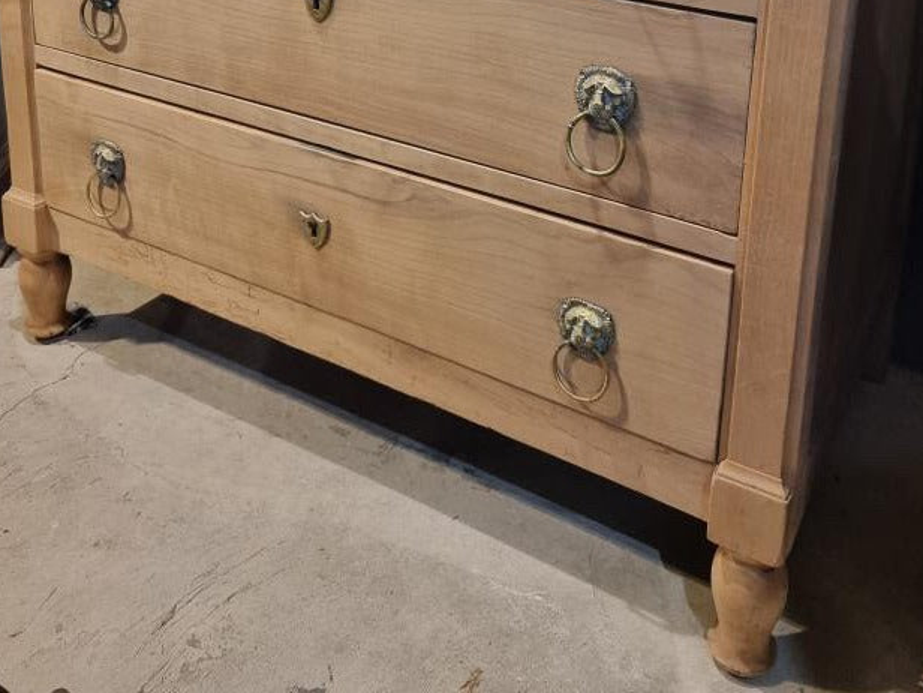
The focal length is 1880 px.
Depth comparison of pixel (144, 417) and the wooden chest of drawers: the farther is pixel (144, 417).
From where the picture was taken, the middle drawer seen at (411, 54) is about 7.2 feet away.
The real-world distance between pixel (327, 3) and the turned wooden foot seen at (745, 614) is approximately 2.8 feet.
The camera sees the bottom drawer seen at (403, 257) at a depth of 7.5 feet.
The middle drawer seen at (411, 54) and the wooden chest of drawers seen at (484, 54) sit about 0.4 feet from each other.
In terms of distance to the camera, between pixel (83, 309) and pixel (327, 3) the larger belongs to pixel (83, 309).
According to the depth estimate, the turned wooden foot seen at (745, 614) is 7.0 feet from the camera.
